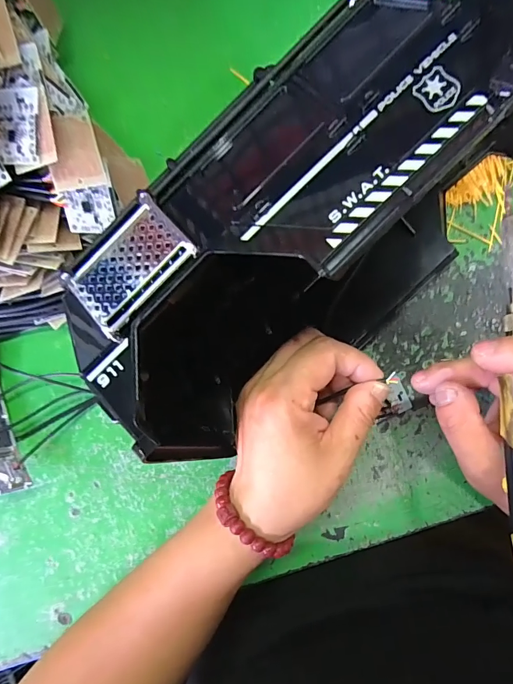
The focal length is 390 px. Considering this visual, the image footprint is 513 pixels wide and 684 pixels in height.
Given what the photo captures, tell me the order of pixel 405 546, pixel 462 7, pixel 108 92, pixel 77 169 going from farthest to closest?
pixel 108 92 → pixel 405 546 → pixel 77 169 → pixel 462 7

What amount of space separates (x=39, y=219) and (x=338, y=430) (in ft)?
0.63

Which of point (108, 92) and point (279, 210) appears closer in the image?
point (279, 210)

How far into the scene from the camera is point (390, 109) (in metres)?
0.16

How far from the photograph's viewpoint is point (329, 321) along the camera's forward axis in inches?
9.42

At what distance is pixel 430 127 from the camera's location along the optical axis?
0.15 m

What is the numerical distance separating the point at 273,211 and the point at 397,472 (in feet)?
0.61

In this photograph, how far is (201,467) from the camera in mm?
269

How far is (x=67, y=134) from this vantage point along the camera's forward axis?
9.49 inches

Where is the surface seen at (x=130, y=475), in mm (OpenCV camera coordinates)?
(-82, 96, 274)

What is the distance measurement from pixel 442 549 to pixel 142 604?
0.21m

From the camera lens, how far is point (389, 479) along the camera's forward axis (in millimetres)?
251

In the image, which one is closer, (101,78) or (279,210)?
(279,210)

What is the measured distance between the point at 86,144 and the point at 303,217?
13.4 cm

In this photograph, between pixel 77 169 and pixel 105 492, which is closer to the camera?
pixel 77 169

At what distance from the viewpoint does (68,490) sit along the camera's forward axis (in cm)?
27.8

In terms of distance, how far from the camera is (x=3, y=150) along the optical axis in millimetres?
241

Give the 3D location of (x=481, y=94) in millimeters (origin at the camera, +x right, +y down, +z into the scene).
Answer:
(83, -85, 151)

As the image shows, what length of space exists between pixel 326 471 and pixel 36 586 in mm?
227

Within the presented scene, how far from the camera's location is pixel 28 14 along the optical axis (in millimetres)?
284

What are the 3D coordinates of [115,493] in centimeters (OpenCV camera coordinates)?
(-9.3, 10.8, 27.4)

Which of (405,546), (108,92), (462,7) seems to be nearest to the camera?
(462,7)

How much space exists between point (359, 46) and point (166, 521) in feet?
0.89
